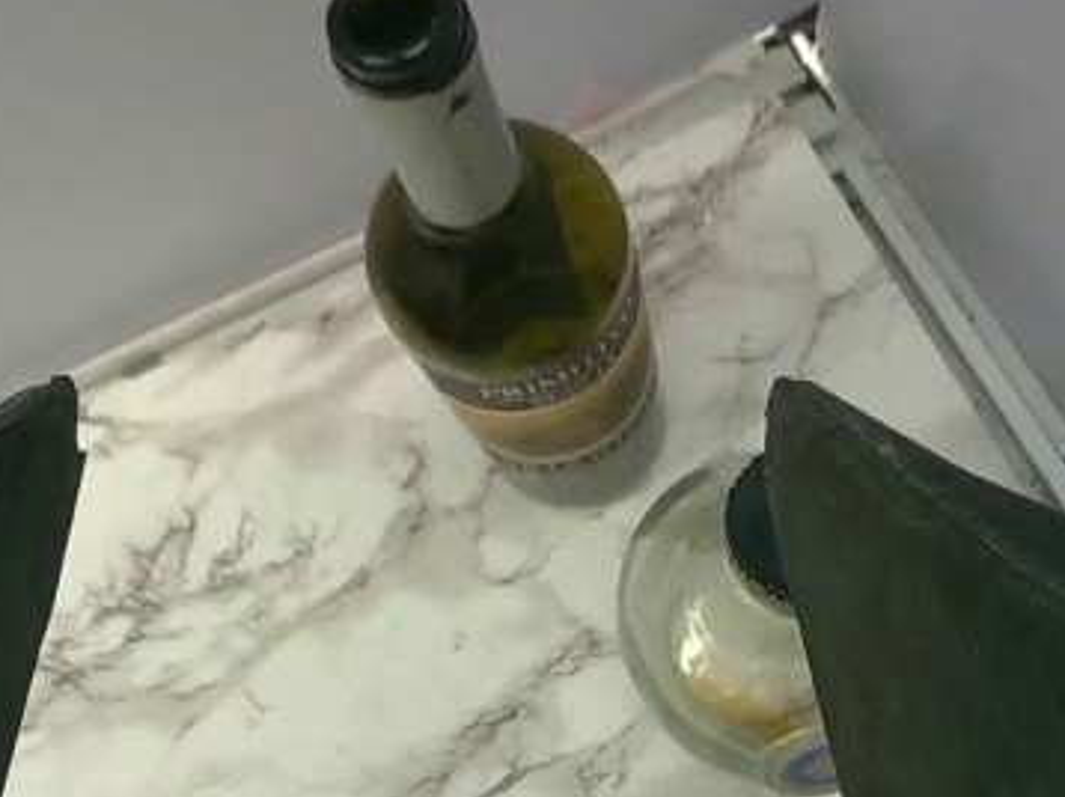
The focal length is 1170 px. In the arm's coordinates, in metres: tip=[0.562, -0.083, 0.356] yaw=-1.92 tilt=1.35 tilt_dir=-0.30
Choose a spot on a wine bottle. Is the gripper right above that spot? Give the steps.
Wine bottle: at (498, 248)
Spot straight below the gripper: (643, 706)
Error right in the image ~ -0.011 m
Error up in the image ~ 0.084 m
Image right, in the arm's axes = (cos(yaw), sin(yaw)) = (cos(-1.92), sin(-1.92)) = (-0.342, -0.940)
Image up, in the arm's axes = (-sin(yaw), cos(yaw)) = (0.940, -0.342)
Move = error right * image right + error up * image up = -0.011 * (-0.342, -0.940) + 0.084 * (0.940, -0.342) = (0.083, -0.018) m
Target = tip + move = (0.562, -0.083) + (0.083, -0.018) = (0.645, -0.101) m
Distance to move = sqrt(0.083**2 + (-0.018)**2) = 0.085 m
Lined up (within 0.02 m)? 0.085 >= 0.02, so no
